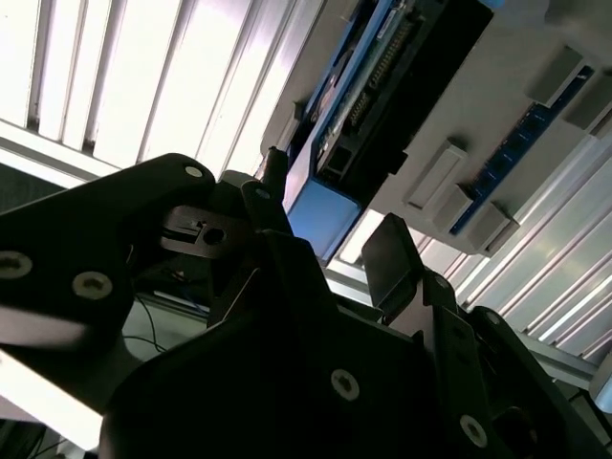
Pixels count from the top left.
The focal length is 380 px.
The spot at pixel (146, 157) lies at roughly 0.29 m from the camera.
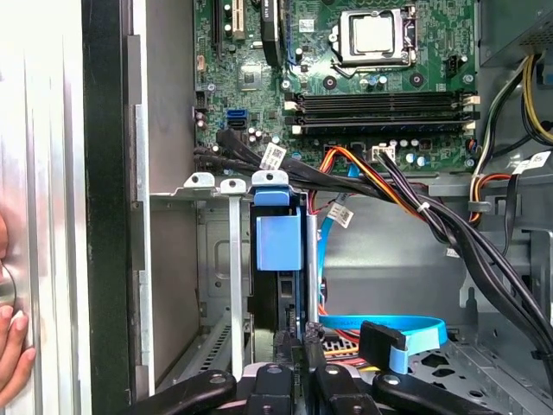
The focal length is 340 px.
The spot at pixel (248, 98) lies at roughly 0.30 m from the camera.
